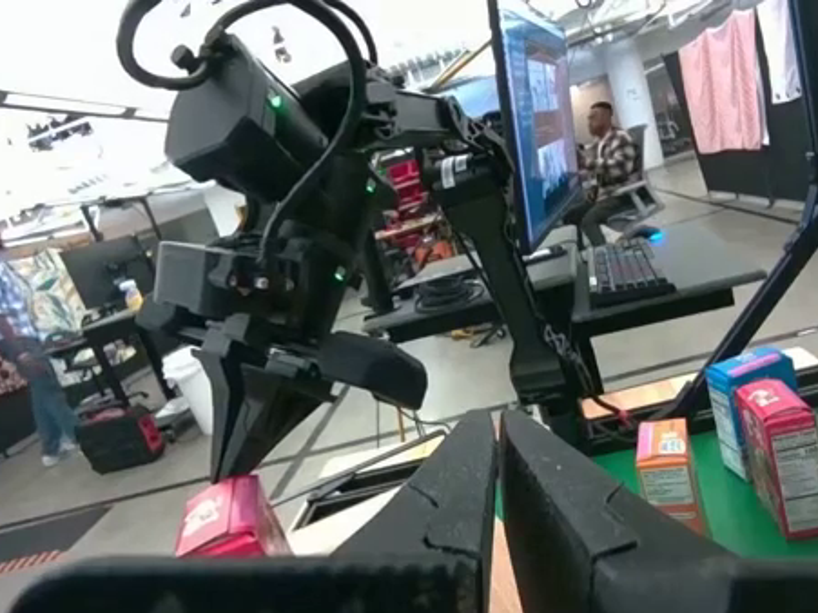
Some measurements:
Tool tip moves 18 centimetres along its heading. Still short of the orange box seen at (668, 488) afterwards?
yes
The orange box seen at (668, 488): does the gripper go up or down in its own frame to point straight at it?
Go down.
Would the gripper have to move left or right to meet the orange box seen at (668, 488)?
Pretty sure it's right.
